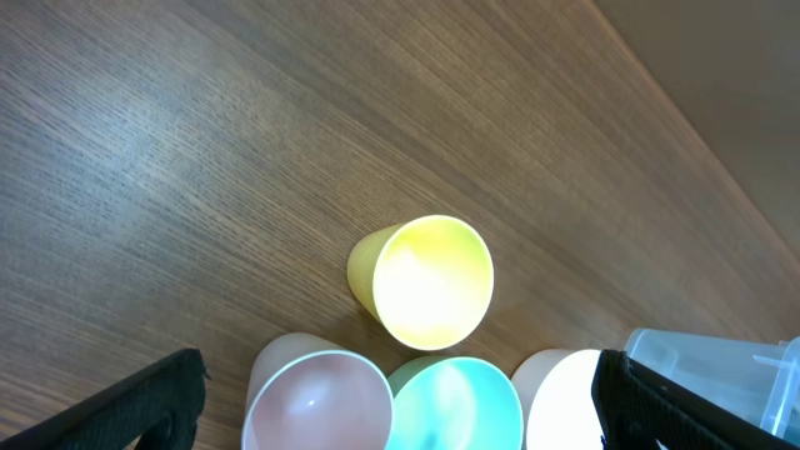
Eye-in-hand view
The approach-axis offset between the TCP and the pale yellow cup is 18.5 cm.
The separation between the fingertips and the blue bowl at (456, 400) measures 26.0 cm.
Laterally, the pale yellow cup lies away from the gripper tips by 1.5 cm right.
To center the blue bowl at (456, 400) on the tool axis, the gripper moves 4.6 cm right and 19.8 cm down.
